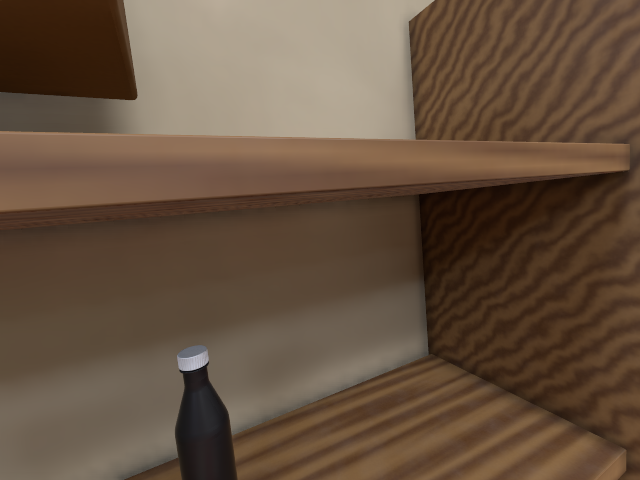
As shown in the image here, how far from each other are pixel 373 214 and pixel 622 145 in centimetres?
45.7

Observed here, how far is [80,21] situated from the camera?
0.878 ft

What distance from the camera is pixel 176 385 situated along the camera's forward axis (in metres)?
0.588

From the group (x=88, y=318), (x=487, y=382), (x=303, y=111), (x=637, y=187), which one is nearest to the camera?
(x=637, y=187)

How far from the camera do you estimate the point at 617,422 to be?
515 mm

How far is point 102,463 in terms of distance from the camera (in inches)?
21.23

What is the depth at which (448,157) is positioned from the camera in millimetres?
286

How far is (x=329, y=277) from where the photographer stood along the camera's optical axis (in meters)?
0.729

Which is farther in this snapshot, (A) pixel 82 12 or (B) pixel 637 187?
(B) pixel 637 187

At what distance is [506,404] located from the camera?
25.37 inches

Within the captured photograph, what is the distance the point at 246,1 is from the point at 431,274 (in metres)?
0.767

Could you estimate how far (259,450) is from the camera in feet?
1.913

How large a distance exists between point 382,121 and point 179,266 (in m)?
0.587

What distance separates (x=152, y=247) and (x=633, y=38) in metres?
0.826

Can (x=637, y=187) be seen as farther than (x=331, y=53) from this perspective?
No

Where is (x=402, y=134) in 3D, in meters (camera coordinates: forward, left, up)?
(0.808, -0.218, 0.279)

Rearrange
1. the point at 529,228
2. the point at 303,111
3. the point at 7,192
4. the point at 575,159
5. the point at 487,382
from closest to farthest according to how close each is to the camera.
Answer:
1. the point at 7,192
2. the point at 575,159
3. the point at 529,228
4. the point at 303,111
5. the point at 487,382

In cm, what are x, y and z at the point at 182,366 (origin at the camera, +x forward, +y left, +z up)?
(35.7, 16.1, -14.8)

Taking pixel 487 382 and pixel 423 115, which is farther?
pixel 423 115

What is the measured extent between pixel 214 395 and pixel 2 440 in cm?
40.0

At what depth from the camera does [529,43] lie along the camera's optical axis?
1.830 ft

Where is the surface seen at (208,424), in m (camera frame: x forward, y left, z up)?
(0.358, 0.131, -0.216)

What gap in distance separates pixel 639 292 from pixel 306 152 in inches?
22.77
